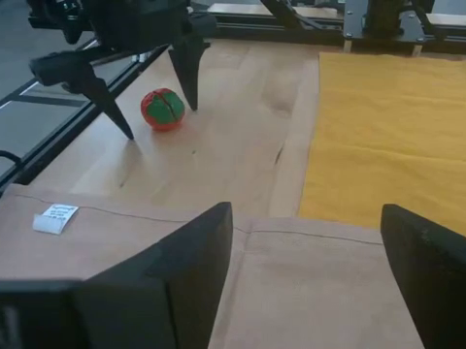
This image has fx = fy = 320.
width (the tomato) (m): 0.042
greater camera distance (the tomato, the small white label): tomato
